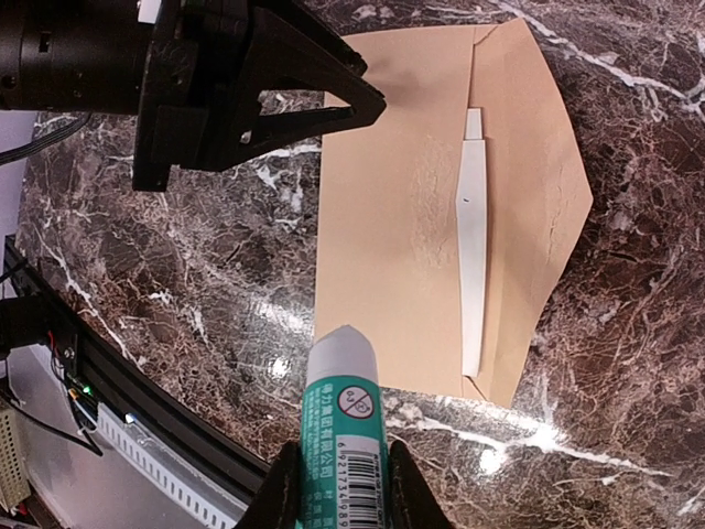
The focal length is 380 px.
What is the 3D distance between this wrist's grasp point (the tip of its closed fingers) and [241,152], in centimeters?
11.6

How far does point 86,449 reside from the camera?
0.377 meters

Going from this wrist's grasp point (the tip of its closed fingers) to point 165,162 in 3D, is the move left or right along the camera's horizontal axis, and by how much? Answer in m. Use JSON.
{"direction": "left", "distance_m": 0.058}

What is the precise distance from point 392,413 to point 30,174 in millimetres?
560

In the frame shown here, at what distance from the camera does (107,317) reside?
0.327m

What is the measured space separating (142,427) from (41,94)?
0.331 metres

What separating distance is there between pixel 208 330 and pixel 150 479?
0.696ft

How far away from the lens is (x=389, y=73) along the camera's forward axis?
0.678 feet

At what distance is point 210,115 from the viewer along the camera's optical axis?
0.115 m

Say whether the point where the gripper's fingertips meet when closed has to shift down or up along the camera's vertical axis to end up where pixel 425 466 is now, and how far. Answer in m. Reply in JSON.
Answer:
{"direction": "down", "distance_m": 0.076}

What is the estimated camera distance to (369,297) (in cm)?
21.8

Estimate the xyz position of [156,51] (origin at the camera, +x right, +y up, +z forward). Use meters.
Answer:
(-0.047, 0.054, 0.078)

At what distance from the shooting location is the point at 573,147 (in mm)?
155

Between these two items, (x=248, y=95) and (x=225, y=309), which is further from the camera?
(x=225, y=309)

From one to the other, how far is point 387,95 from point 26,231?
0.524m

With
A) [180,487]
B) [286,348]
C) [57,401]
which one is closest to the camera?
[286,348]

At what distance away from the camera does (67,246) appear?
35.6 centimetres

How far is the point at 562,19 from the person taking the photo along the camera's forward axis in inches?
6.48

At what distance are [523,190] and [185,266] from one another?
241mm

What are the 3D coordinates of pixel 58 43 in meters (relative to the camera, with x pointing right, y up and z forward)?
(-0.088, 0.068, 0.080)

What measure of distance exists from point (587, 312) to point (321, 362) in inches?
6.17

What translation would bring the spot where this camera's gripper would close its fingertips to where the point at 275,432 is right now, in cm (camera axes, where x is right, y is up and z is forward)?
(-4.9, -7.0, 16.1)

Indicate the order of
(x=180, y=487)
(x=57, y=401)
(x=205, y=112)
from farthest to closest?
(x=57, y=401) > (x=180, y=487) > (x=205, y=112)

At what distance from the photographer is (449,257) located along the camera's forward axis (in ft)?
0.649

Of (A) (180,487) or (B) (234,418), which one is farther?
(A) (180,487)

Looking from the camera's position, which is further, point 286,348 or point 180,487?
point 180,487

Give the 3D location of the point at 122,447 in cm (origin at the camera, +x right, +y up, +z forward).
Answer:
(-24.2, -20.1, 33.4)
